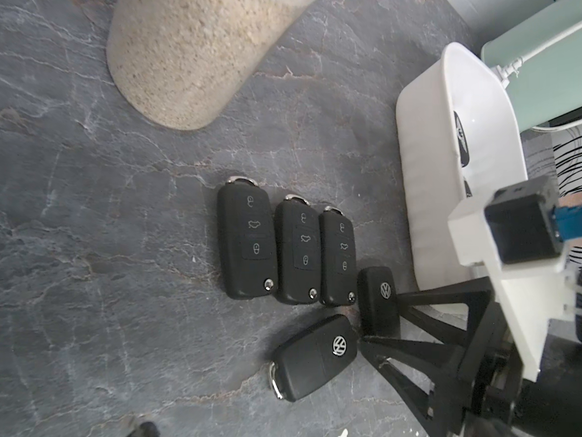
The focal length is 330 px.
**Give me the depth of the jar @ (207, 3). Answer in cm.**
11.7 cm.

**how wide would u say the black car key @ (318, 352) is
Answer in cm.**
3.5 cm.

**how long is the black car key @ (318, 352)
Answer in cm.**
6.6 cm.

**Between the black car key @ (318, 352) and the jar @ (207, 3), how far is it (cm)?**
17.5 cm.

